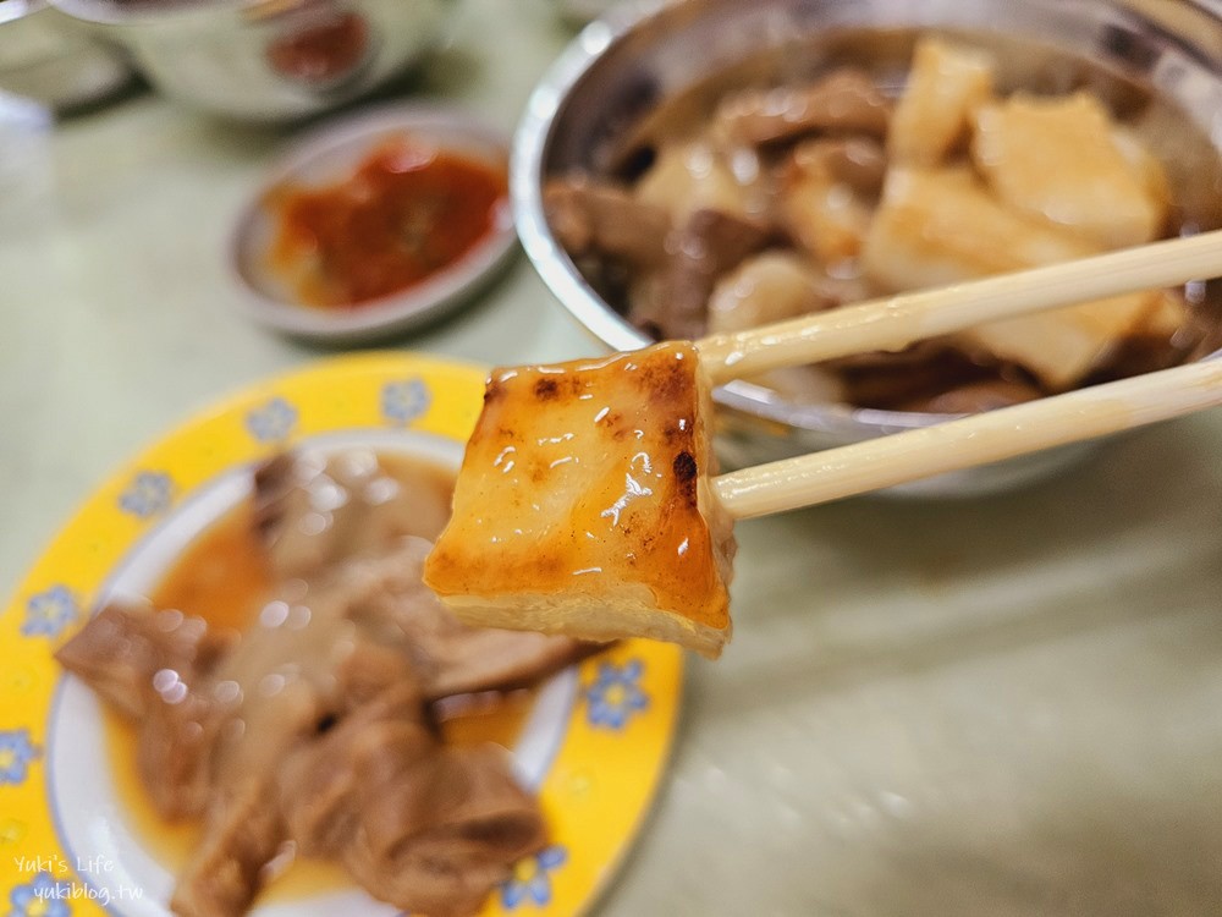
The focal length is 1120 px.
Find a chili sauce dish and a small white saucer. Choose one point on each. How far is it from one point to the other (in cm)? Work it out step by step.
Chili sauce dish: at (376, 226), depth ≈ 31.5 cm
Small white saucer: at (337, 166), depth ≈ 33.1 cm
Gap in the image plane ≈ 2.6 cm
Depth gap = 33.1 − 31.5 = 1.6 cm
Distance = √(gap in the image plane² + depth gap²) = √(2.6² + 1.6²) = 3.1 cm
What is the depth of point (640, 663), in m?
0.223
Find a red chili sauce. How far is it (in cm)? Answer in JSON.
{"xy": [383, 224], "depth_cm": 31.5}
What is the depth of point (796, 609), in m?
0.233
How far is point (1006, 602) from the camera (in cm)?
22.6
